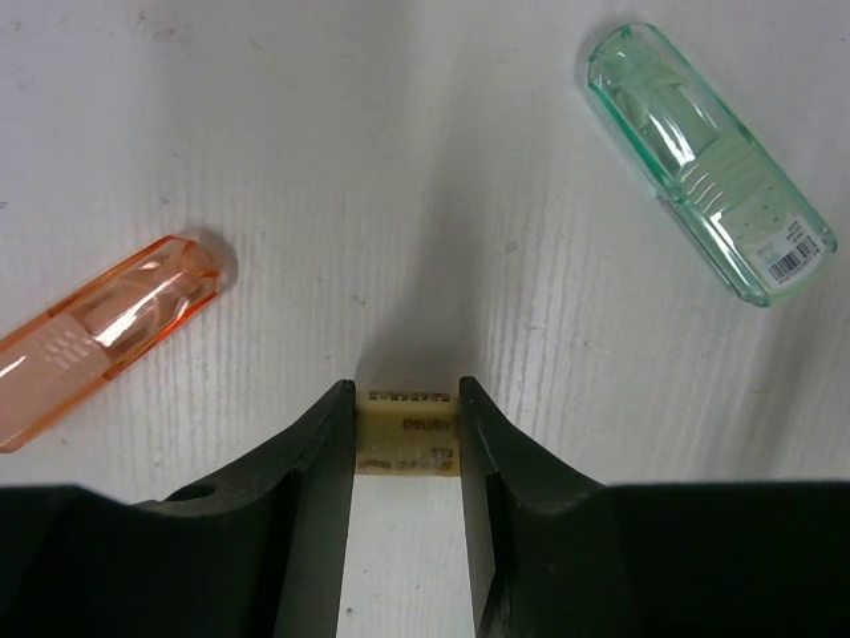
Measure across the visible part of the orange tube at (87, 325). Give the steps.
True span ≈ 2.3 cm
Opposite edges: (67, 297), (121, 370)
Span in the image = √((121 - 67)² + (370 - 297)²) = 91 px
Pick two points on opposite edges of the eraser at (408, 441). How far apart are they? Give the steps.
True span ≈ 2.2 cm
Opposite edges: (408, 392), (408, 475)
Span in the image = 475 - 392 = 83 px
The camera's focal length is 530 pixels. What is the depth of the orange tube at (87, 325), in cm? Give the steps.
Distance from the camera = focal length × true span / span in the image = 530 × 2.3 / 91 = 13.4 cm
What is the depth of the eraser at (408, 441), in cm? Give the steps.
Distance from the camera = focal length × true span / span in the image = 530 × 2.2 / 83 = 14.0 cm
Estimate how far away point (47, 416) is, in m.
0.144
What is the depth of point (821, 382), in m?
0.162
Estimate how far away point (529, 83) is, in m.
0.135
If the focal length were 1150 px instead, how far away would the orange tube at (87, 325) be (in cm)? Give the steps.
Distance from the camera = focal length × true span / span in the image = 1150 × 2.3 / 91 = 29.1 cm
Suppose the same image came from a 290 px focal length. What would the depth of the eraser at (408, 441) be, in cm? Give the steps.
Distance from the camera = focal length × true span / span in the image = 290 × 2.2 / 83 = 7.7 cm
